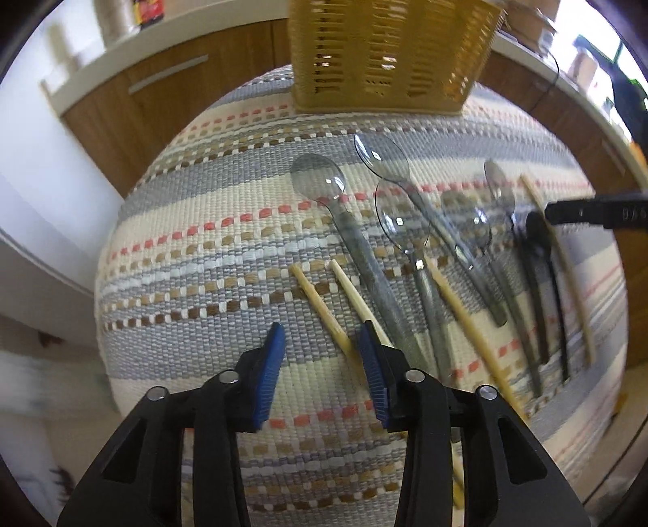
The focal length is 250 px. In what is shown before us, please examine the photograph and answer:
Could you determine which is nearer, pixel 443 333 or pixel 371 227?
pixel 443 333

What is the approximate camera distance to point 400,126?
0.191 meters

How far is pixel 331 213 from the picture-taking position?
155 millimetres

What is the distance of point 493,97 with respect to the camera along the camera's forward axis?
0.798ft

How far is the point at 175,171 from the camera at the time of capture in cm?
17.1

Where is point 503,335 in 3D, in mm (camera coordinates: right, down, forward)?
(117, 43, 128)

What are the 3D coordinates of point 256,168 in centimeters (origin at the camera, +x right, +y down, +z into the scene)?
(-5.0, -7.4, 16.9)

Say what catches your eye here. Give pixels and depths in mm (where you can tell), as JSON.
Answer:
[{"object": "clear spoons", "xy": [320, 181]}, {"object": "yellow slatted basket", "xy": [385, 53]}, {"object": "black spoon", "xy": [541, 243]}, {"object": "striped woven mat", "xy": [203, 251], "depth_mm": 145}]

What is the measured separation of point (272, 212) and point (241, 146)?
7.7 centimetres

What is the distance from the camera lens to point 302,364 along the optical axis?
12.3 cm

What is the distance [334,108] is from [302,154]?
0.221 ft

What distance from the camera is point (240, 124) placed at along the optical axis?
19.1 cm

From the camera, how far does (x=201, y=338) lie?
0.126 metres

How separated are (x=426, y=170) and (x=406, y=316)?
4.56 inches

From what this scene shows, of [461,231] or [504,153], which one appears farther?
[504,153]

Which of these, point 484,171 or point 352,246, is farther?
point 484,171

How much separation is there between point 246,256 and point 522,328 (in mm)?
191

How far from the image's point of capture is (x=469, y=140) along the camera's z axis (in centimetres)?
19.1
